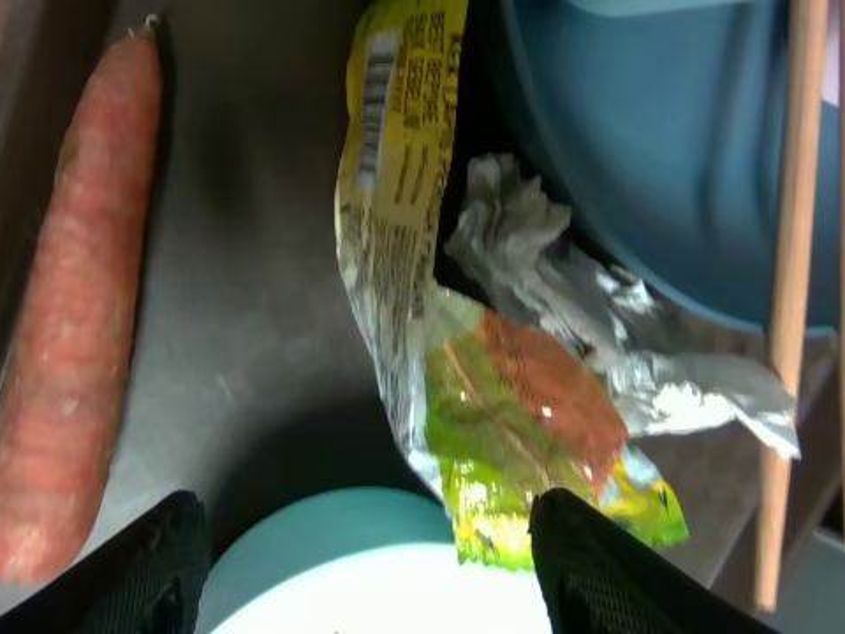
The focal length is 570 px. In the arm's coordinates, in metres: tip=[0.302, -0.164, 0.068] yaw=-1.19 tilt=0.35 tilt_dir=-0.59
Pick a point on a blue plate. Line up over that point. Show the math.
Blue plate: at (639, 95)
Spot straight below the gripper: (287, 371)
Offset right in the picture: about 0.104 m
Offset up in the picture: about 0.078 m
Picture right, in the arm's axes = (cos(yaw), sin(yaw)) = (cos(-1.19), sin(-1.19)) = (0.372, -0.928)
Picture up, in the arm's axes = (-sin(yaw), cos(yaw)) = (0.928, 0.372)
Move = offset right * picture right + offset up * picture up = 0.104 * (0.372, -0.928) + 0.078 * (0.928, 0.372) = (0.111, -0.067) m
New position = tip + move = (0.302, -0.164) + (0.111, -0.067) = (0.413, -0.231) m
Length of the move = sqrt(0.111^2 + (-0.067)^2) = 0.130 m
Lined up before moving (within 0.02 m)? 0.130 >= 0.02, so no
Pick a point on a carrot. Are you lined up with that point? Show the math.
Carrot: at (46, 467)
Spot straight below the gripper: (287, 371)
Offset right in the picture: about -0.058 m
Offset up in the picture: about -0.009 m
Picture right, in the arm's axes = (cos(yaw), sin(yaw)) = (cos(-1.19), sin(-1.19)) = (0.372, -0.928)
Picture up, in the arm's axes = (-sin(yaw), cos(yaw)) = (0.928, 0.372)
Move = offset right * picture right + offset up * picture up = -0.058 * (0.372, -0.928) + (-0.009) * (0.928, 0.372) = (-0.030, 0.050) m
New position = tip + move = (0.302, -0.164) + (-0.030, 0.050) = (0.272, -0.114) m
Length of the move = sqrt((-0.030)^2 + 0.050^2) = 0.058 m
Lined up (within 0.02 m)? 0.058 >= 0.02, so no
